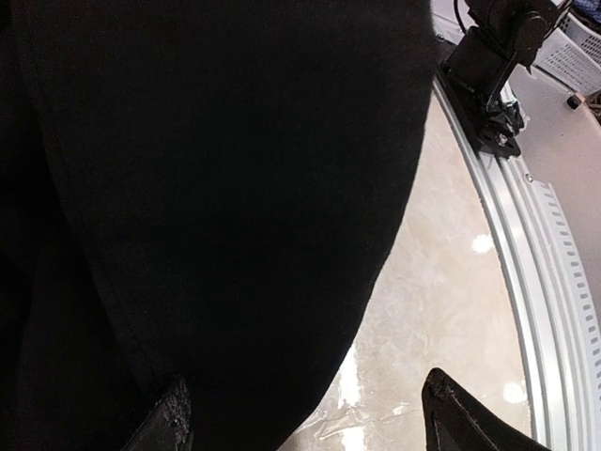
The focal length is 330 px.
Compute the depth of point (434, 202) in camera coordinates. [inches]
It's 8.7 inches away.
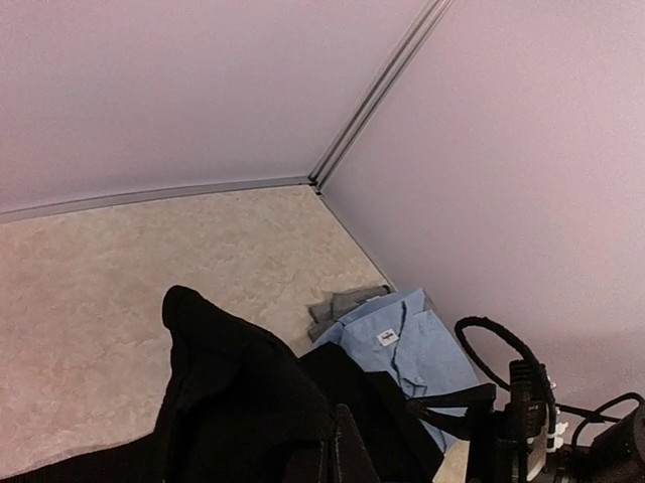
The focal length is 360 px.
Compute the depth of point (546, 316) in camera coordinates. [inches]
It's 21.4 inches away.
